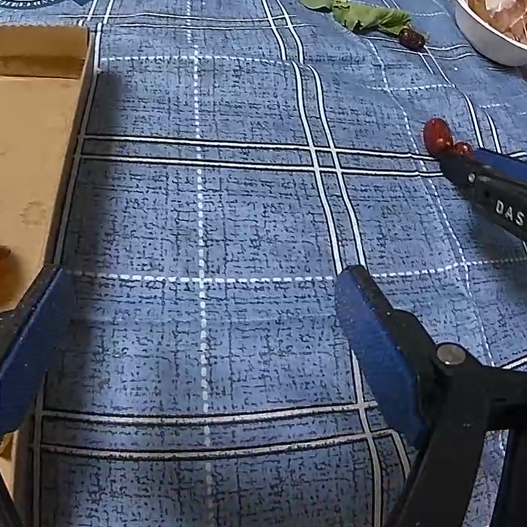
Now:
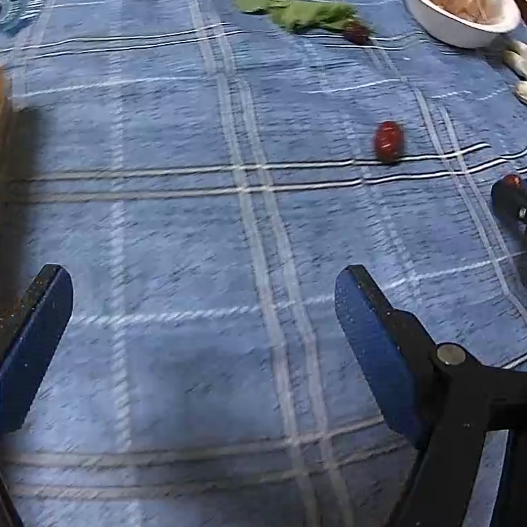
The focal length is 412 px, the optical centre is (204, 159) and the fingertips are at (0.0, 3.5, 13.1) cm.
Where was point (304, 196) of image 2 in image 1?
[369, 180]
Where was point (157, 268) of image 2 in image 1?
[237, 235]
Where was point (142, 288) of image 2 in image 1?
[223, 253]
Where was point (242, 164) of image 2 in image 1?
[314, 146]
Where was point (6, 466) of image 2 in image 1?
[78, 426]
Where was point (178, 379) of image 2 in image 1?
[257, 341]
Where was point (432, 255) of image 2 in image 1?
[479, 245]
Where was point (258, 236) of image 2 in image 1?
[329, 213]
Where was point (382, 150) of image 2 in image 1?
[438, 147]
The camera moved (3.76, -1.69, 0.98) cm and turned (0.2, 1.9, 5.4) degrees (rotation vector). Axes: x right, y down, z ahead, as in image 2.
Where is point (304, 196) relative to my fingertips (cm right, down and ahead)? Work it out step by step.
In image 1: (369, 180)
Lens distortion: too large to triangulate
Depth ≈ 23.6 cm
Right of the camera ≈ 5.9 cm
Down from the camera ≈ 2.2 cm
From the fingertips = (right, down, depth) − fingertips = (5.9, 2.2, 23.6) − (0.0, 3.5, 13.1) = (5.9, -1.3, 10.5) cm
Would the fingertips close on that exact spot? no
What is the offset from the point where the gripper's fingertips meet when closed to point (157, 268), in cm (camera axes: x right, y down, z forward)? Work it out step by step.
In image 1: (237, 235)
Lens distortion: small
Without the rotation = (237, 235) rotated by (-0.2, -1.9, -5.4) degrees = (230, 234)
Parallax in x = 230 − 157 = 73 px
Pixels from centre = 230 − 204 = 26 px
Depth = (focal length × move right − pixels from centre × move ahead) / parallax = (412 × 3.76 − 26 × 0.98) / 73 = (1549.12 − 25.48) / 73 = 1523.64 / 73 = 20.9 cm
Right of the camera ≈ -2.4 cm
Down from the camera ≈ 5.7 cm
From the fingertips = (right, down, depth) − fingertips = (-2.4, 5.7, 20.9) − (0.0, 3.5, 13.1) = (-2.4, 2.2, 7.8) cm
Would the fingertips close on that exact spot? no
